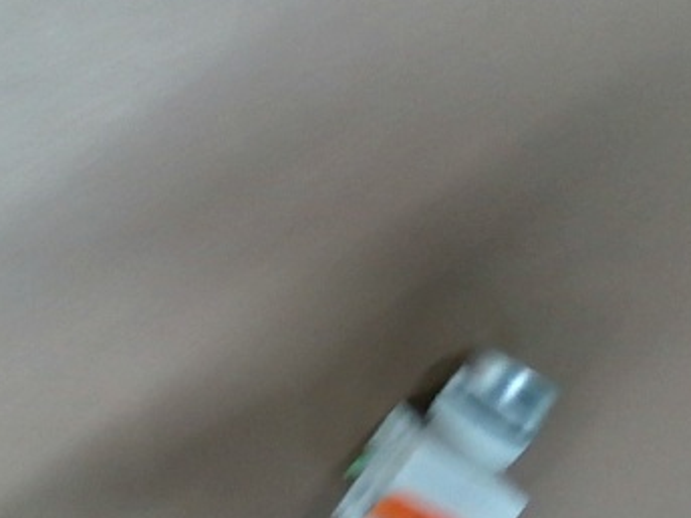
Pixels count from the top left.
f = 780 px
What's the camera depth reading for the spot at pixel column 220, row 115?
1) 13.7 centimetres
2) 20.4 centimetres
2
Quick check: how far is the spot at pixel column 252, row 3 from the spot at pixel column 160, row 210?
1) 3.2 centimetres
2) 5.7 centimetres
2
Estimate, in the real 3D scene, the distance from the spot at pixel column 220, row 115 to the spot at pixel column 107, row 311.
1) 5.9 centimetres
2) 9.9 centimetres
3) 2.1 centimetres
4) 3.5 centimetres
1
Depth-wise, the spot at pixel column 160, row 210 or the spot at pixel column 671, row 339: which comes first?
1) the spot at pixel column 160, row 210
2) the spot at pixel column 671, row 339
1
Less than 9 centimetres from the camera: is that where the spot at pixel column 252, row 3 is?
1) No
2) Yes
1
